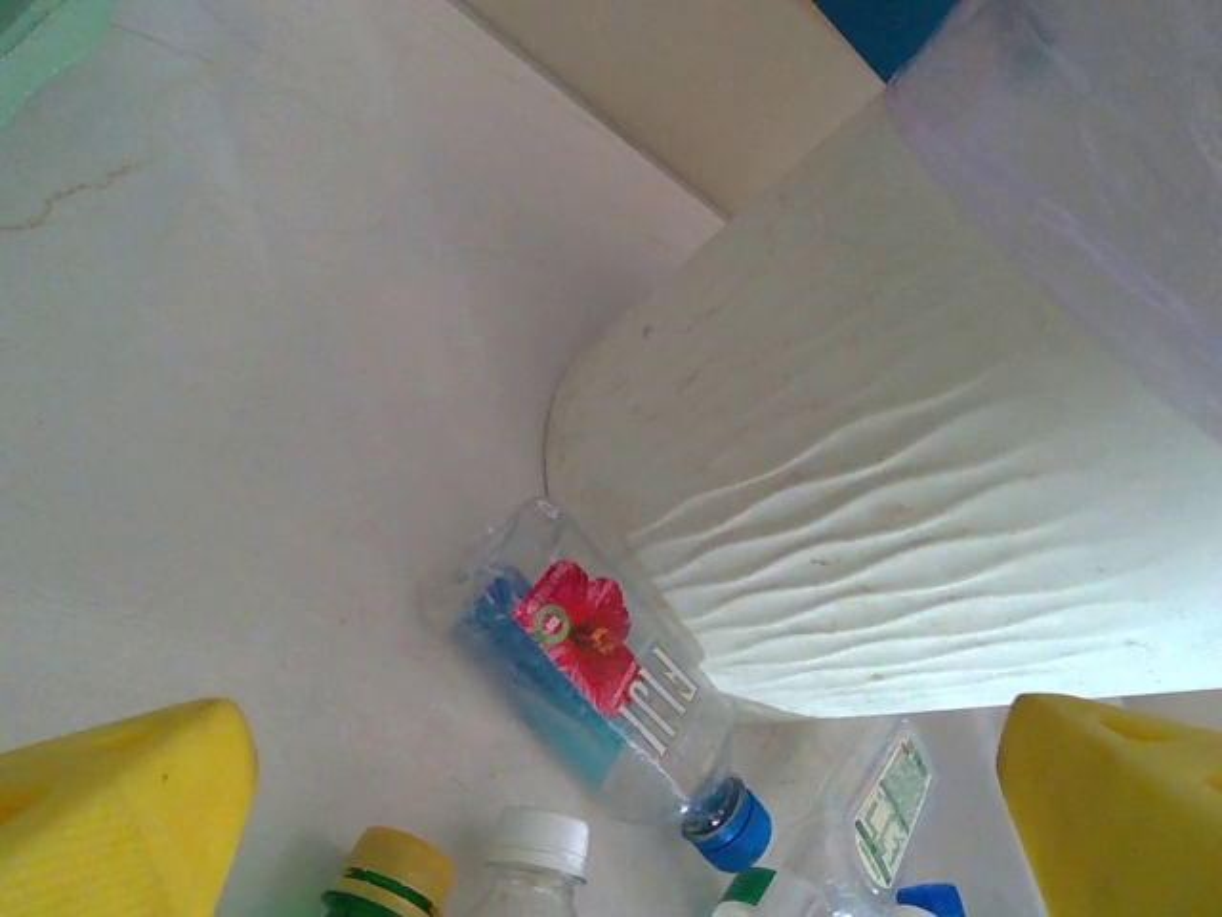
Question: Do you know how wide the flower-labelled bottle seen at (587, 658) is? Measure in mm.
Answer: 62 millimeters

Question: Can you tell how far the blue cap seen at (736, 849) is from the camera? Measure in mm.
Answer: 281 millimeters

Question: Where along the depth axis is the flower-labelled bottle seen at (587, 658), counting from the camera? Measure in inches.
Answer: 9.9 inches

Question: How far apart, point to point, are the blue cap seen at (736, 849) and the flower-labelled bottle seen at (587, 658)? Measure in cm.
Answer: 10.2 centimeters

